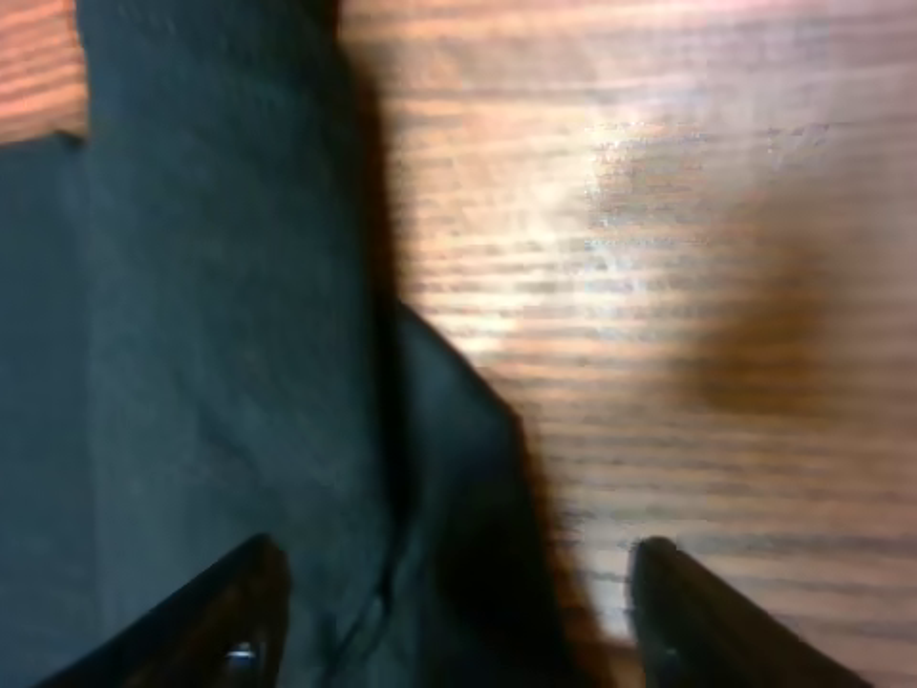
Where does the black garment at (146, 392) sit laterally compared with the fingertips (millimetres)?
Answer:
I'd say 72 mm left.
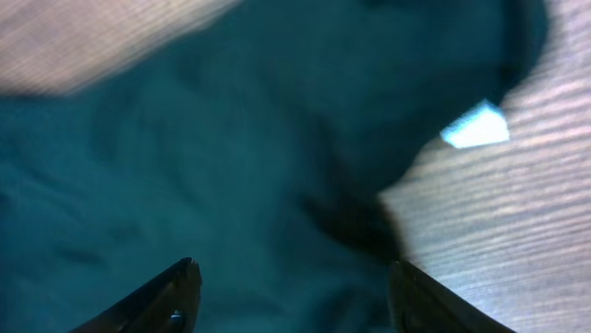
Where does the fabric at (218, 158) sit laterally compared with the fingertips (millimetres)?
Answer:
I'd say 61 mm left.
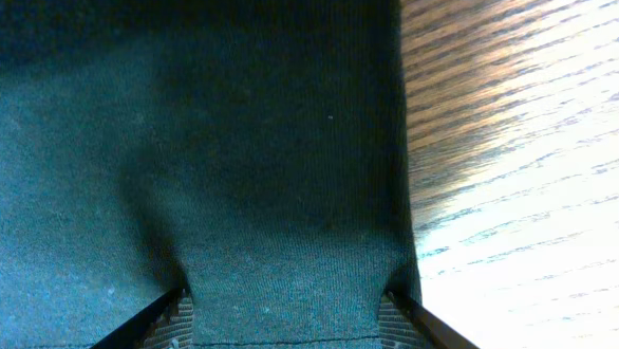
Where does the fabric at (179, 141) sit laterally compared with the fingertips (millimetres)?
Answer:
I'd say 22 mm left.
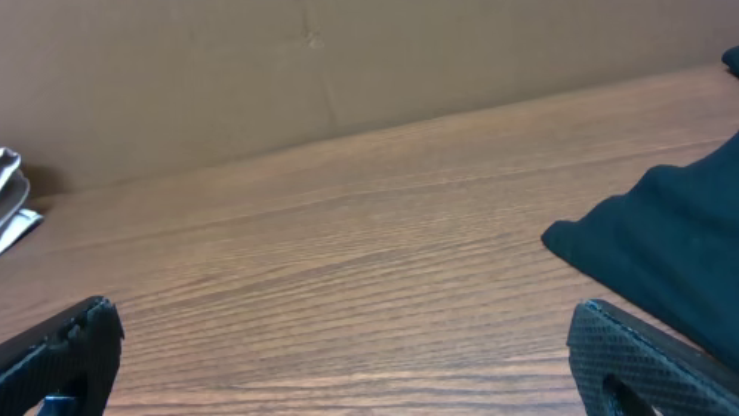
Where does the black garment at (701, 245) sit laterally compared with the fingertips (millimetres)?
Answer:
I'd say 241 mm right.
